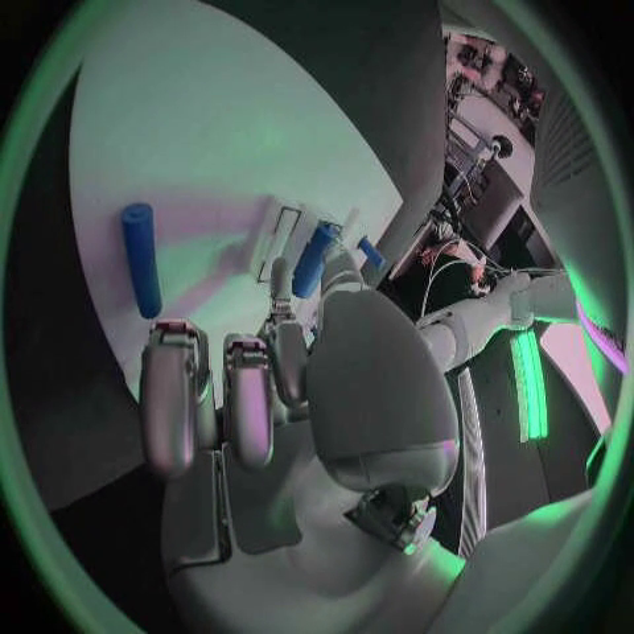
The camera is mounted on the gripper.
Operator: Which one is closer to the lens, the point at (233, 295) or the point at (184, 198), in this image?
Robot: The point at (184, 198)
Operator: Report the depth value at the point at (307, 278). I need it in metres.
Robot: 0.161 m
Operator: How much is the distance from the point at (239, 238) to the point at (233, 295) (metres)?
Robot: 0.046 m
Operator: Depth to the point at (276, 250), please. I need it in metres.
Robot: 0.129 m
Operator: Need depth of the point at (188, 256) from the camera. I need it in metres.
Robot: 0.090 m
